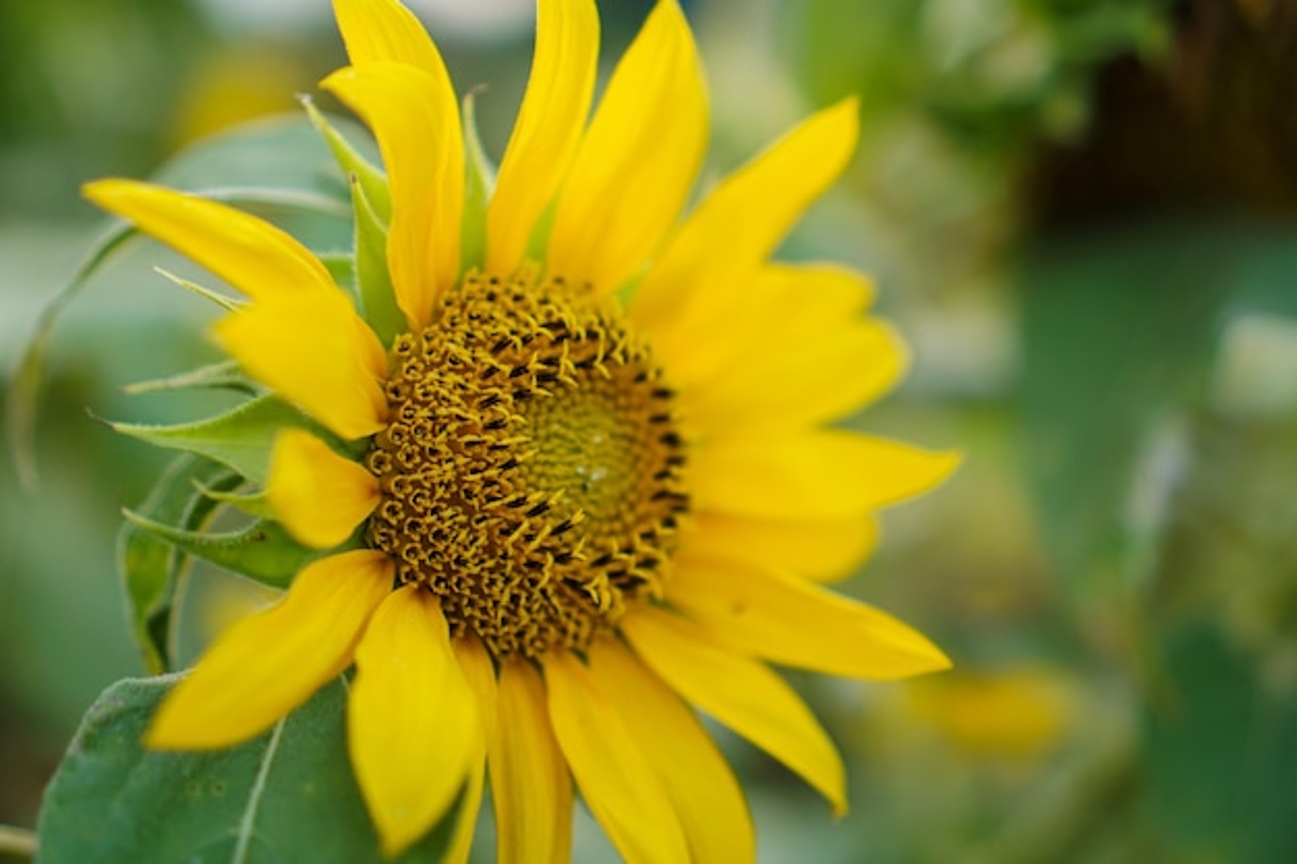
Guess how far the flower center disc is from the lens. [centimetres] Depth: 40.8 centimeters.
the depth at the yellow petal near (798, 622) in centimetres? Around 42.9 centimeters.
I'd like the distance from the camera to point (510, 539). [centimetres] Roughly 40.2 centimeters.
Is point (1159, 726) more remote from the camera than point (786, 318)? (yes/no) yes
